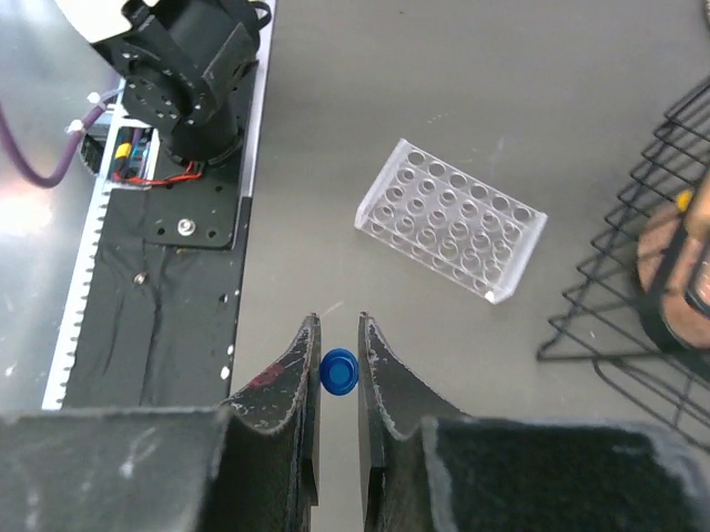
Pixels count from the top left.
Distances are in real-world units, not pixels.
The Euclidean distance from the spot at pixel 84,297 to the spot at pixel 504,118 measures 39.1cm.
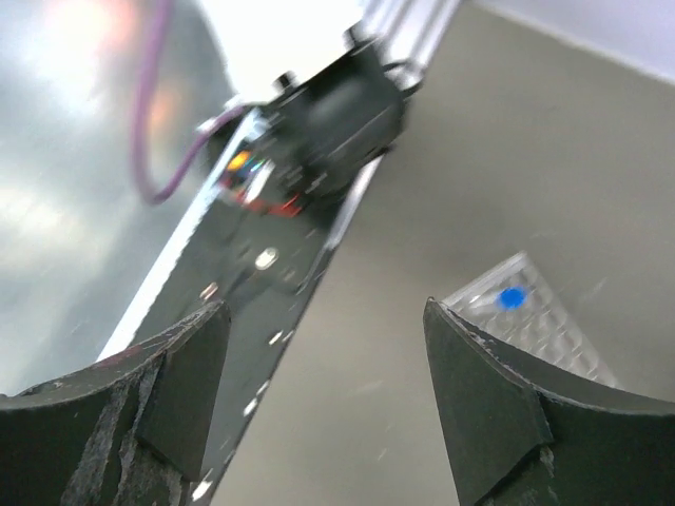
The Euclidean distance from the spot at pixel 426,123 to the spot at pixel 45,192 measures 34.7cm.
